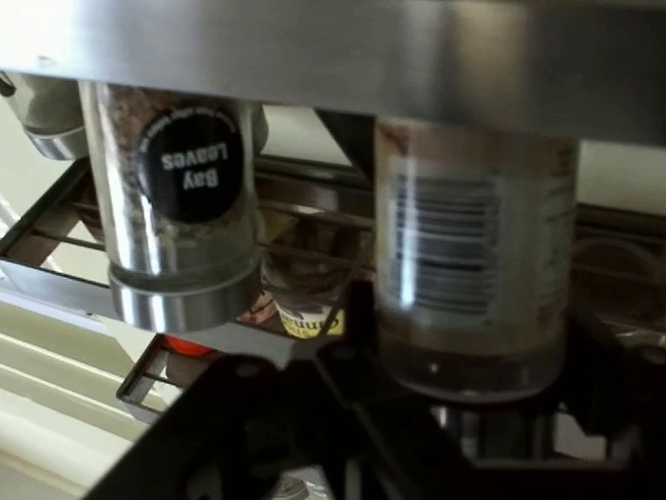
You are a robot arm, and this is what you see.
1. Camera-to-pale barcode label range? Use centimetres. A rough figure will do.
12 cm
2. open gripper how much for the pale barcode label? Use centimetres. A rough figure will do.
2 cm
